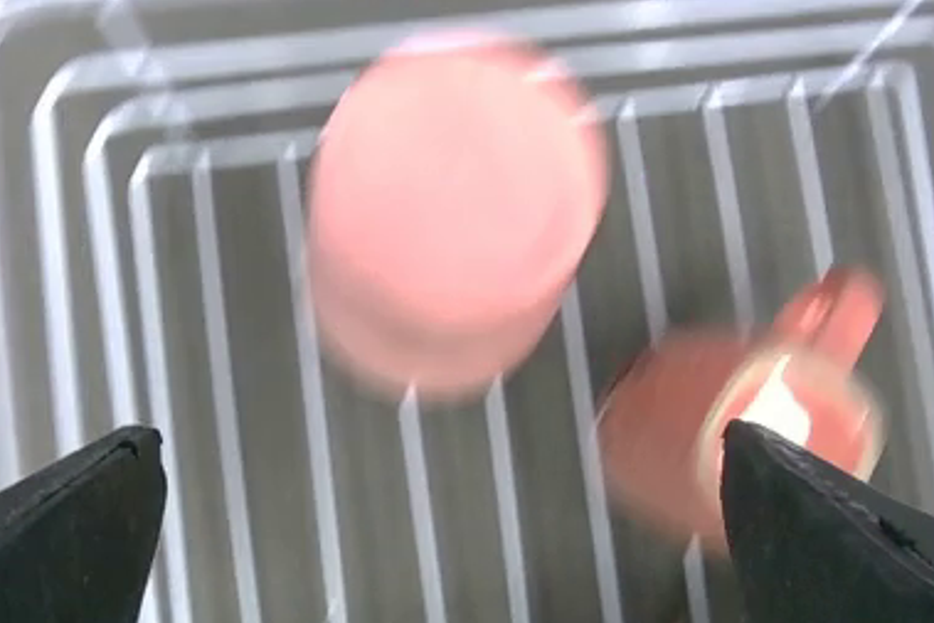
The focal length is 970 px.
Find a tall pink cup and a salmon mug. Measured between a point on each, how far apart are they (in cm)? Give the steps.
Tall pink cup: pixel (459, 176), depth ≈ 19.9 cm
Salmon mug: pixel (669, 409), depth ≈ 26.0 cm
Offset across the image ≈ 7.9 cm
Depth offset = 26.0 - 19.9 = 6.1 cm
Distance = √(offset across the image² + depth offset²) = √(7.9² + 6.1²) = 10.0 cm
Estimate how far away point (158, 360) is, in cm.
33.8
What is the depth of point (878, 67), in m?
0.36
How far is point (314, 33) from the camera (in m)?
0.35
